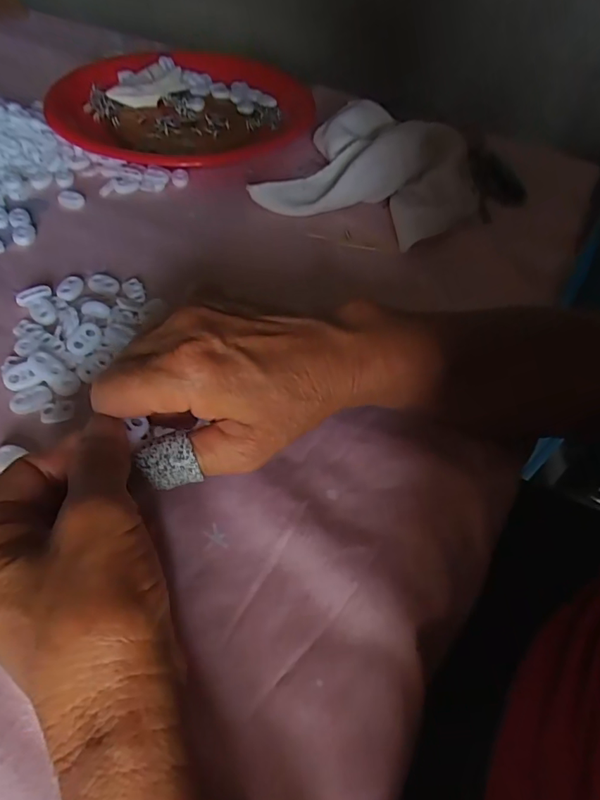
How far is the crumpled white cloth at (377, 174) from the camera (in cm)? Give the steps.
Endpoints: (247, 189), (478, 207)
Actual size ≈ 19.8 cm
Size in the image = √((478 − 247)² + (207 − 189)²) = 232 px
Focal length ≈ 510 px
Depth = focal length × actual size ÷ size in the image = 510 × 19.8 ÷ 232 = 43.5 cm
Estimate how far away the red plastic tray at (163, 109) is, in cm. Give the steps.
Endpoints: (44, 109), (314, 109)
Actual size ≈ 27.5 cm
Size in the image = 314 − 44 = 270 px
Depth = focal length × actual size ÷ size in the image = 510 × 27.5 ÷ 270 = 51.9 cm
